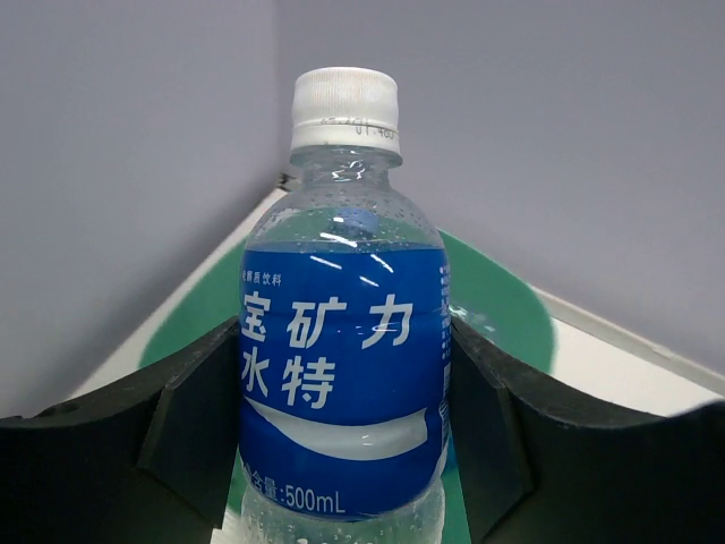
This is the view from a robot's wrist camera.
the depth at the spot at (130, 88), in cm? 40.5 centimeters
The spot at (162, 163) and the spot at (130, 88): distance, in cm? 9.3 centimeters
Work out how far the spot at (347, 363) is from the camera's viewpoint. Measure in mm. 101 millimeters
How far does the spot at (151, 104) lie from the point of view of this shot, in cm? 43.5 centimeters
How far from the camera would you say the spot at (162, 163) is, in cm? 48.5 centimeters
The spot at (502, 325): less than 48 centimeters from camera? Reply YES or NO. YES
